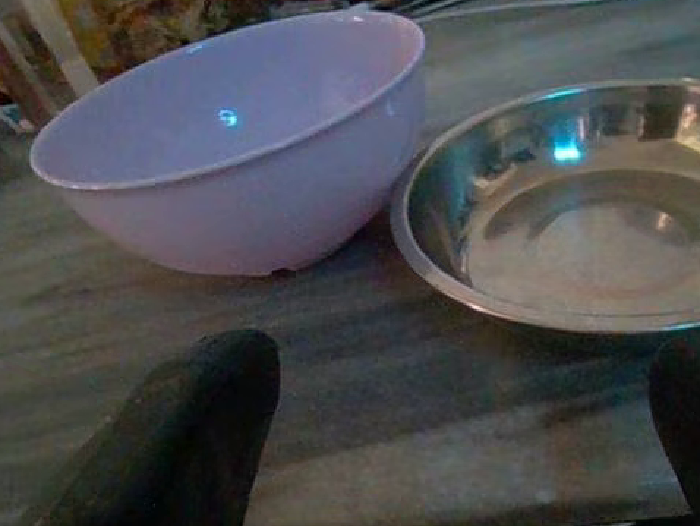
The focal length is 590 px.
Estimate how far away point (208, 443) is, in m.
0.072
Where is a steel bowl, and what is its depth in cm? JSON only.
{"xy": [618, 205], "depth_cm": 22.6}
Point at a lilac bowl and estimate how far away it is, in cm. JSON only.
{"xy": [235, 120], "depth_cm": 28.5}
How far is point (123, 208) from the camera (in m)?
0.183
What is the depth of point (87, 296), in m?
0.262
